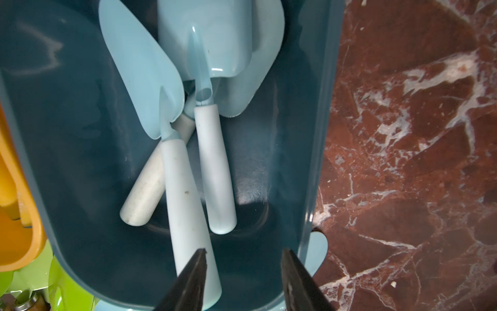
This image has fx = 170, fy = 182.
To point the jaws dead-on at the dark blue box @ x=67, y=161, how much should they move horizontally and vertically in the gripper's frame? left by 0.124 metres / up by 0.031 metres
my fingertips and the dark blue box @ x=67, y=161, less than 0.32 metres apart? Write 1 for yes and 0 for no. 1
